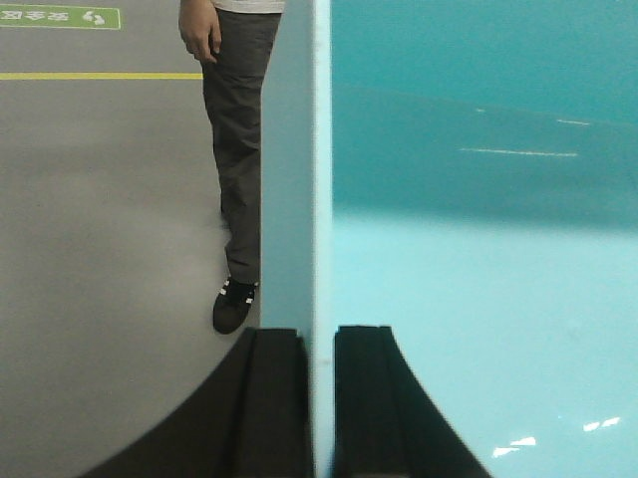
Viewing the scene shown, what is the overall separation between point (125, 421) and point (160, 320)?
0.947ft

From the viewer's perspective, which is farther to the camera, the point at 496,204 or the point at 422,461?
the point at 496,204

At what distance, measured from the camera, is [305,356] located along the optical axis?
0.11 metres

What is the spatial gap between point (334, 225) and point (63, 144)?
74.73 inches

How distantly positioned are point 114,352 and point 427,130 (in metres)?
1.27

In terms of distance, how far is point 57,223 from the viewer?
1.59 m

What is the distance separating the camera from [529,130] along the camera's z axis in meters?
0.27

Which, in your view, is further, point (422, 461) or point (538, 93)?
point (538, 93)

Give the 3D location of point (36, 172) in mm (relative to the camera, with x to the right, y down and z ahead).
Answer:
(-958, -162, 1757)

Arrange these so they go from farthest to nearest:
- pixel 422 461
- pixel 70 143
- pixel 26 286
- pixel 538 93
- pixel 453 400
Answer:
1. pixel 70 143
2. pixel 26 286
3. pixel 538 93
4. pixel 453 400
5. pixel 422 461

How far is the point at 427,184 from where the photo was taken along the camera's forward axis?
0.25 meters

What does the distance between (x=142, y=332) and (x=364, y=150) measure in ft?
4.15

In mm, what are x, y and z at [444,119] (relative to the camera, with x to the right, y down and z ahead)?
(73, -52, 262)

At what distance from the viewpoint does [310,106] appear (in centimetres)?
12.3

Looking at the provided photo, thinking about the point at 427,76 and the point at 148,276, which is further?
the point at 148,276

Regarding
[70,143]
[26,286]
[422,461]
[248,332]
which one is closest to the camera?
[422,461]

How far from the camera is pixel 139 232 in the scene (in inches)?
63.31

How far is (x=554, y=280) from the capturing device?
0.795 ft

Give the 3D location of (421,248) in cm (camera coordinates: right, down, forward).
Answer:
(5.6, 1.5, 24.1)

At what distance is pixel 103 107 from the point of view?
2088 millimetres

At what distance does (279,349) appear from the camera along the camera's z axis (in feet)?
0.34

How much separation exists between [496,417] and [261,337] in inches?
6.23

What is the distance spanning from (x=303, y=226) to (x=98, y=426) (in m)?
1.27
